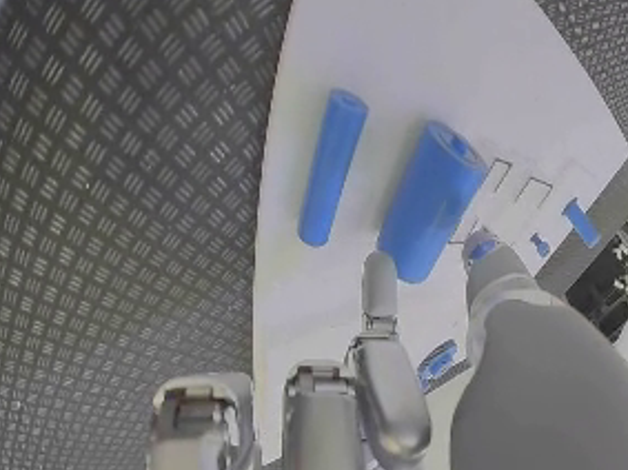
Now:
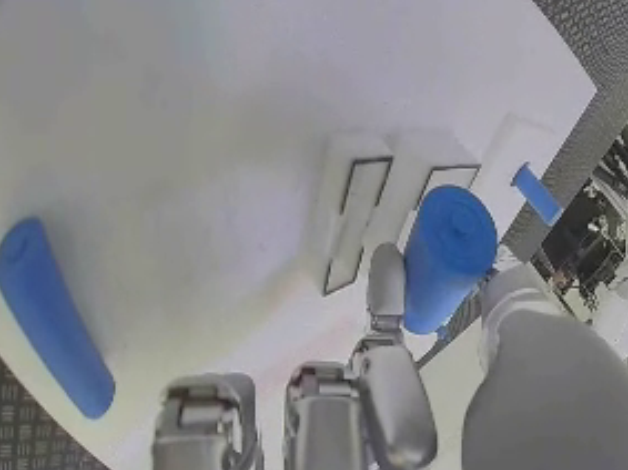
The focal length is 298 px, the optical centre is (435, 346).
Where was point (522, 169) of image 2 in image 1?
[572, 202]
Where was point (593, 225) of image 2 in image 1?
[619, 282]
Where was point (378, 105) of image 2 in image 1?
[505, 129]
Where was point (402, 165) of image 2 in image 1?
[512, 170]
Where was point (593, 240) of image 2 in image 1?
[618, 298]
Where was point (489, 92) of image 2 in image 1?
[560, 138]
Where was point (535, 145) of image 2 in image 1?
[583, 186]
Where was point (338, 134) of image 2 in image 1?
[483, 139]
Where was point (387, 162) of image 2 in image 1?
[506, 165]
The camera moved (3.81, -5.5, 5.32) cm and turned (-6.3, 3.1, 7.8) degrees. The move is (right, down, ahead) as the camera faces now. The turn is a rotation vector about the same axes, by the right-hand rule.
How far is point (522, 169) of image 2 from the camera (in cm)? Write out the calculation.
In image 1: (572, 202)
Lens distortion: too large to triangulate
Depth ≈ 21.3 cm
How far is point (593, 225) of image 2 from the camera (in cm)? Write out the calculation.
In image 1: (619, 282)
Lens distortion: too large to triangulate
Depth ≈ 148.6 cm
